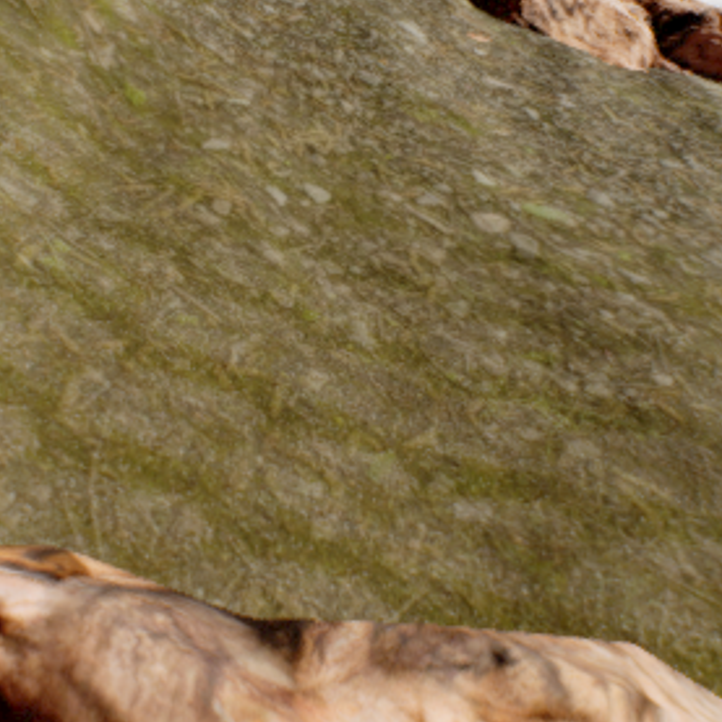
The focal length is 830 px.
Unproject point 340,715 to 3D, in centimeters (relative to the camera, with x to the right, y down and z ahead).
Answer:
(-24, 343, 934)

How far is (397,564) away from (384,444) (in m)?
2.93

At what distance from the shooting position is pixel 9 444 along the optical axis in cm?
1321

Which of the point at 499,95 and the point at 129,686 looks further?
the point at 499,95

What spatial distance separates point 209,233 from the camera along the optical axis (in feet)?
68.7

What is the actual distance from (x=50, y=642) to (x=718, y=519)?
13090 mm

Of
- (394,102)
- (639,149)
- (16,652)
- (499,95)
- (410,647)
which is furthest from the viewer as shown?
(499,95)

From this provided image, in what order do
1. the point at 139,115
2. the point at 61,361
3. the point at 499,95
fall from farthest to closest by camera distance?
the point at 499,95, the point at 139,115, the point at 61,361

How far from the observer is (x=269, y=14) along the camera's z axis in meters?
35.7

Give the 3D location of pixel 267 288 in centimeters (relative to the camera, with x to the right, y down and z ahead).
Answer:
(-228, -186, 2006)

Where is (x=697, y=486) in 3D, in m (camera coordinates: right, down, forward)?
(6.62, 2.27, 17.67)

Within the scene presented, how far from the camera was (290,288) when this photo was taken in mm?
20460

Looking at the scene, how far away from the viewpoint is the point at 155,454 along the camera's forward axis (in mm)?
14406

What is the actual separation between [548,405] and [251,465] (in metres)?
7.34

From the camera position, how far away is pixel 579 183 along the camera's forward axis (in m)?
31.0

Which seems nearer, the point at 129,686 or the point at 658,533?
the point at 129,686

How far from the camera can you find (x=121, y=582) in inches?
377

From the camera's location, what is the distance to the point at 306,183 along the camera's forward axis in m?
25.3

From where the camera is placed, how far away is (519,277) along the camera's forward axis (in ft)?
78.5

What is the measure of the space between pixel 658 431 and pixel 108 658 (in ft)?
46.3

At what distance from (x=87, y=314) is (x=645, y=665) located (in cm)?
1126

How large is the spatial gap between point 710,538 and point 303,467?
7.53 m

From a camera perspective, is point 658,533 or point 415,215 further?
point 415,215
